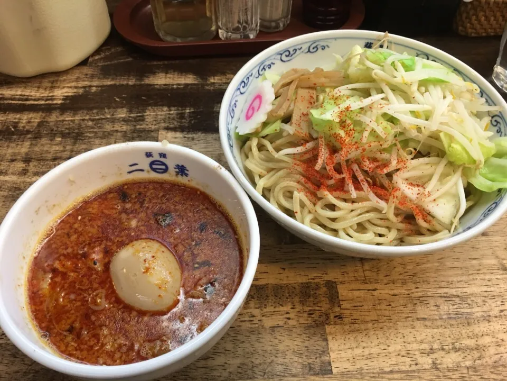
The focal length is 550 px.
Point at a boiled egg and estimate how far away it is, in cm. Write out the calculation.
Pixel: (147, 275)
Endpoints: (121, 248), (175, 306)
Size in pixels = sqrt((175 - 121)^2 + (306 - 248)^2) = 79 px
True size: about 4.6 cm
Distance from the camera = focal length * true size / size in pixels = 550 * 4.6 / 79 = 32.0 cm
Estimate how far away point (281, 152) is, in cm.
40.8
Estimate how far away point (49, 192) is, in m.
0.336
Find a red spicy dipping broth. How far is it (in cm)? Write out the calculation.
Pixel: (133, 272)
Endpoints: (34, 320), (233, 226)
Size in pixels = sqrt((233 - 34)^2 + (320 - 226)^2) = 220 px
True size: about 13.2 cm
Distance from the camera = focal length * true size / size in pixels = 550 * 13.2 / 220 = 33.0 cm
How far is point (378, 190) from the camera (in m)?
0.392
